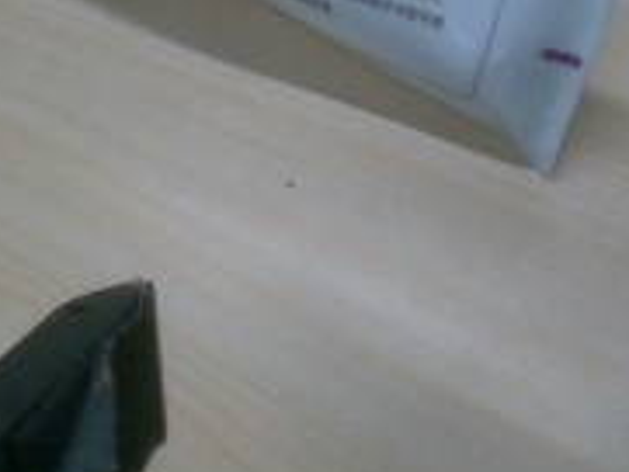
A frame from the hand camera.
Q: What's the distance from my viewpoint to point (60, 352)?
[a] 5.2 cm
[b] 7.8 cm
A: b
